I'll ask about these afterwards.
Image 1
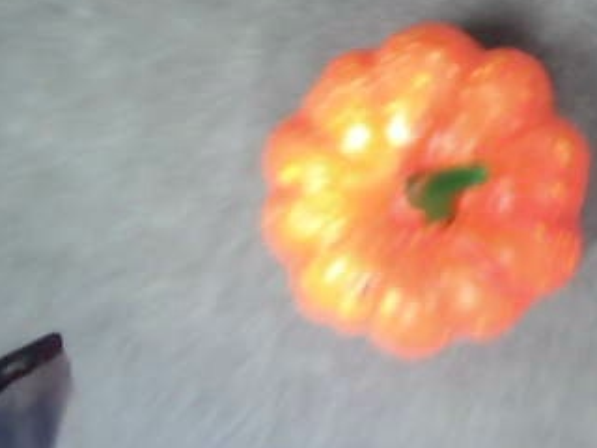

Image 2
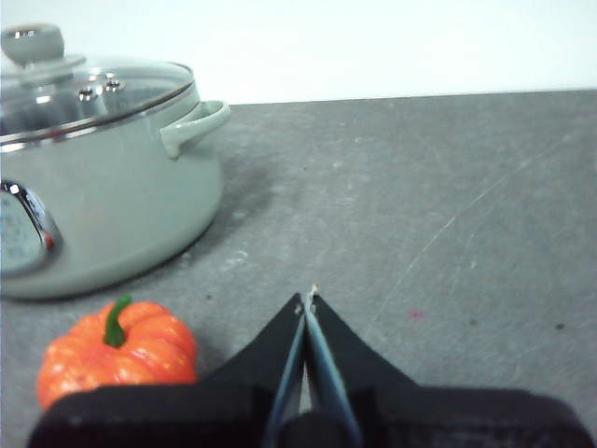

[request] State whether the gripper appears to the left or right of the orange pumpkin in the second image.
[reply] right
